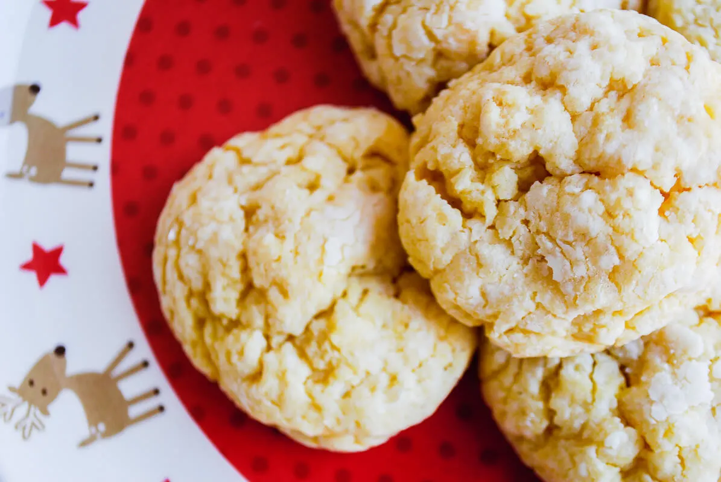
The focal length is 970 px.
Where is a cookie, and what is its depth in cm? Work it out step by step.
Location: (309, 282)
Opposite edges: (242, 135), (377, 443)
Span in pixels = √((377 − 242)² + (443 − 135)²) = 336 px
Physical span ≈ 5.9 cm
Distance = focal length × physical span ÷ span in pixels = 970 × 5.9 ÷ 336 = 17.0 cm
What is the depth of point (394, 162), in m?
0.176
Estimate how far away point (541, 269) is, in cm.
15.2
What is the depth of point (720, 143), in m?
0.144
